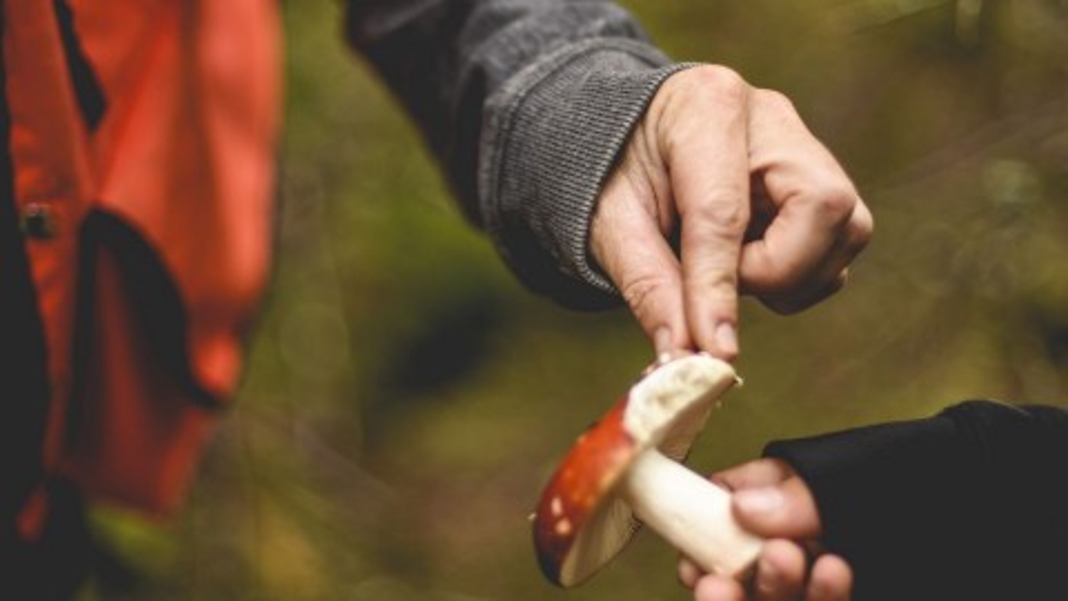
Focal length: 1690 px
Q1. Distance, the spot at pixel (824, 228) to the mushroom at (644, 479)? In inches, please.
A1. 3.7

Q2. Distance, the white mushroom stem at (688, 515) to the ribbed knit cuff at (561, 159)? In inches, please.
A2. 6.0

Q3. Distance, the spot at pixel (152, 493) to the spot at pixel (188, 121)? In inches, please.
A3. 6.5

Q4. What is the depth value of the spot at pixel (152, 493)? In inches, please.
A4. 29.4

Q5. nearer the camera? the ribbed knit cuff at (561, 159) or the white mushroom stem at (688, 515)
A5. white mushroom stem

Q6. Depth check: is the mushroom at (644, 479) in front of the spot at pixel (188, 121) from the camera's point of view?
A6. Yep.

